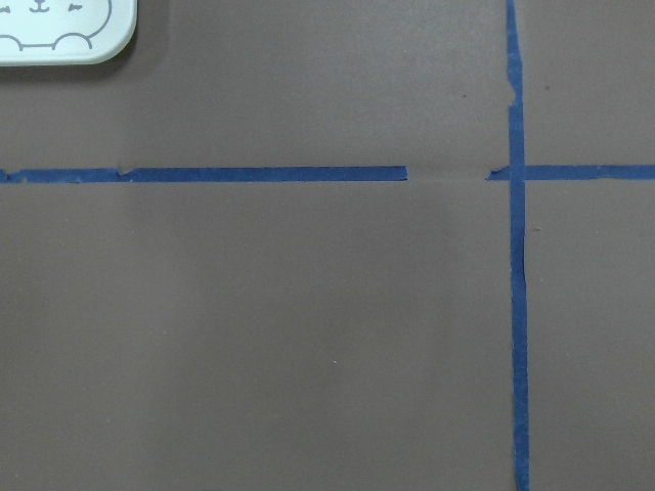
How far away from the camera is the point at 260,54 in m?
0.33

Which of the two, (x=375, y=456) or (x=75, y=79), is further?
(x=75, y=79)

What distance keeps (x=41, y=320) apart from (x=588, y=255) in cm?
36.7

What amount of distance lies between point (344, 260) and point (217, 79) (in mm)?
152

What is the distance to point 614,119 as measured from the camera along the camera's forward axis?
31.3 centimetres

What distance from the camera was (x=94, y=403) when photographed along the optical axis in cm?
31.5

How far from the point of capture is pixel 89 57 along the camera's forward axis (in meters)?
0.32

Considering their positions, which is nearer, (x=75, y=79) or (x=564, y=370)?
(x=564, y=370)

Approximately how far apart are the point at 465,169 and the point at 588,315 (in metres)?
0.12

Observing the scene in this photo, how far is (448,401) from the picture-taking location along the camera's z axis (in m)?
0.31

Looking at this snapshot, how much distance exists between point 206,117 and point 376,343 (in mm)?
191

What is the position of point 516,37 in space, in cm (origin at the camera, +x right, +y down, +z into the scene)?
(12.7, -14.0, 31.9)

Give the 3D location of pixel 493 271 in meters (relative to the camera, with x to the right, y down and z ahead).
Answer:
(0.108, 0.018, 0.310)

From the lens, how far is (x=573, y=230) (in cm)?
31.0

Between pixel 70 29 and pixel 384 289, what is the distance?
11.11 inches

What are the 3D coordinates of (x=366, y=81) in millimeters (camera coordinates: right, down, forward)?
(26, -111, 321)

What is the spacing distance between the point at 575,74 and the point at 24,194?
38.4 centimetres

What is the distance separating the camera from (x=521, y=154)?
1.031 ft

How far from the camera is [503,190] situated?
31.3cm

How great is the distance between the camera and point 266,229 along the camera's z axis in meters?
0.32
